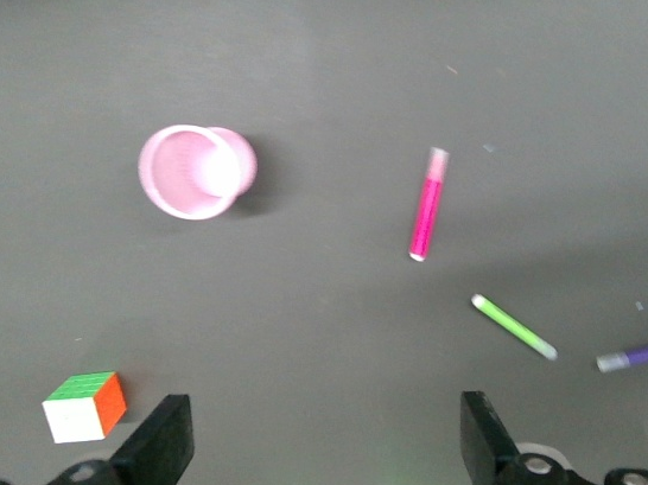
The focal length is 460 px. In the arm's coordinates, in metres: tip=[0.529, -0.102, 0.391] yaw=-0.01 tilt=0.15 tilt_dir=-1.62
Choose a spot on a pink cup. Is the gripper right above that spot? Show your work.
Pink cup: at (194, 167)
Where the gripper would land: (350, 221)
Offset right in the picture ≈ -0.178 m
Offset up in the picture ≈ 0.068 m
Picture right, in the arm's axes = (cos(yaw), sin(yaw)) = (cos(-0.01), sin(-0.01)) = (1.000, -0.010)
Picture up, in the arm's axes = (-sin(yaw), cos(yaw)) = (0.010, 1.000)
Move = offset right × picture right + offset up × picture up = -0.178 × (1.000, -0.010) + 0.068 × (0.010, 1.000) = (-0.177, 0.070) m
Goal = tip + move = (0.529, -0.102) + (-0.177, 0.070) = (0.352, -0.032) m
Distance to move = √((-0.177)² + 0.070²) = 0.190 m
Lined up (within 0.02 m)? 0.190 ≥ 0.02, so no
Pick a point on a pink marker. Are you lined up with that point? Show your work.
Pink marker: at (439, 158)
Where the gripper would land: (350, 221)
Offset right in the picture ≈ 0.104 m
Offset up in the picture ≈ 0.073 m
Picture right, in the arm's axes = (cos(yaw), sin(yaw)) = (cos(-0.01), sin(-0.01)) = (1.000, -0.010)
Picture up, in the arm's axes = (-sin(yaw), cos(yaw)) = (0.010, 1.000)
Move = offset right × picture right + offset up × picture up = 0.104 × (1.000, -0.010) + 0.073 × (0.010, 1.000) = (0.105, 0.072) m
Goal = tip + move = (0.529, -0.102) + (0.105, 0.072) = (0.634, -0.030) m
Distance to move = √(0.105² + 0.072²) = 0.127 m
Lined up (within 0.02 m)? 0.127 ≥ 0.02, so no
